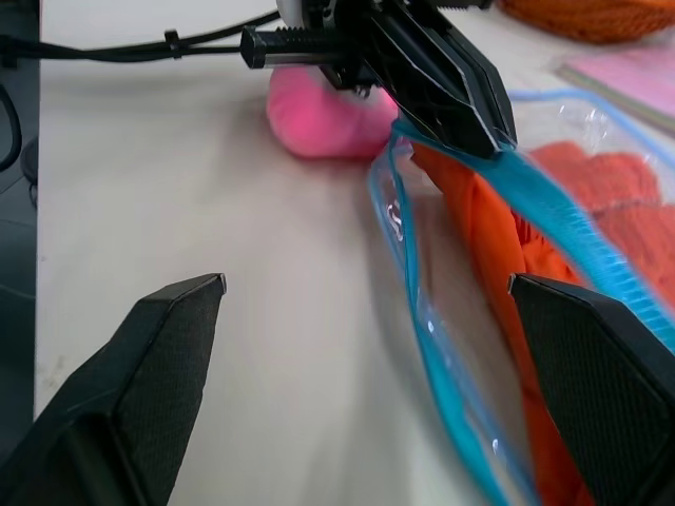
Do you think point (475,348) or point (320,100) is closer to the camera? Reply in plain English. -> Of point (475,348) and point (320,100), nearest the camera position is point (475,348).
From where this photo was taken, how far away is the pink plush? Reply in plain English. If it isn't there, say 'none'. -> Along the camera's viewing axis, the pink plush is 21.4 cm out.
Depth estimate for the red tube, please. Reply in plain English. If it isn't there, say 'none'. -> none
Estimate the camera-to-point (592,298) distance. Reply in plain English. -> The range from the camera to point (592,298) is 7.6 cm.
